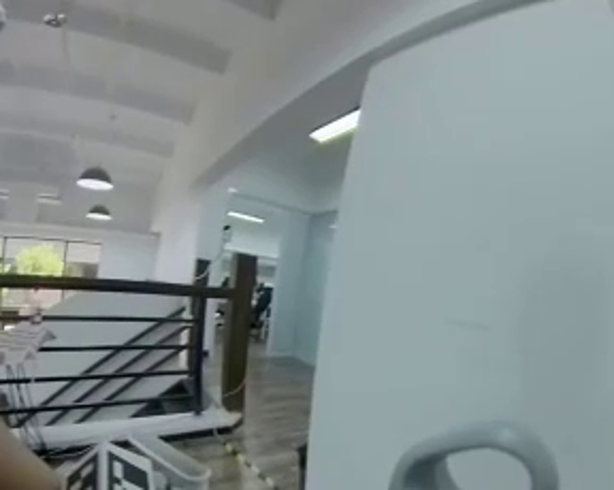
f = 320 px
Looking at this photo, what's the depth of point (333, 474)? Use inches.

43.2

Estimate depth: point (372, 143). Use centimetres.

131.7

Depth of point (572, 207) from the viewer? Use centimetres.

59.2

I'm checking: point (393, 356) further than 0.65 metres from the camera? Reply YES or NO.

YES

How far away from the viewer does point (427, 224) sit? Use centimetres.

96.5

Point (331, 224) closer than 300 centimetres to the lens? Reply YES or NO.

NO

